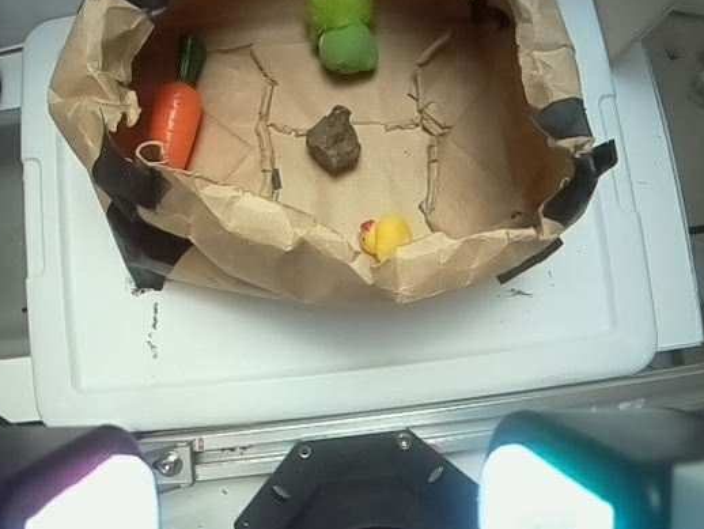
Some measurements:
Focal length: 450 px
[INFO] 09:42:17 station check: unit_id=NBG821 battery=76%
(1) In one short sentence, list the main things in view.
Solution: There is an orange toy carrot, a green fuzzy item, a brown lump like a rock and a yellow rubber duck in a taped brown paper container on a white plastic lid.
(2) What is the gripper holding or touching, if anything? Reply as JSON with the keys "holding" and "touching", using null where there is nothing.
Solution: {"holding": null, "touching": null}
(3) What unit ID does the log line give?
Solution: NBG821
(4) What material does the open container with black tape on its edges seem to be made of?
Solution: Crumpled brown paper
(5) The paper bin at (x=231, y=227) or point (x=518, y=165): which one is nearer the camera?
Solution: the paper bin at (x=231, y=227)
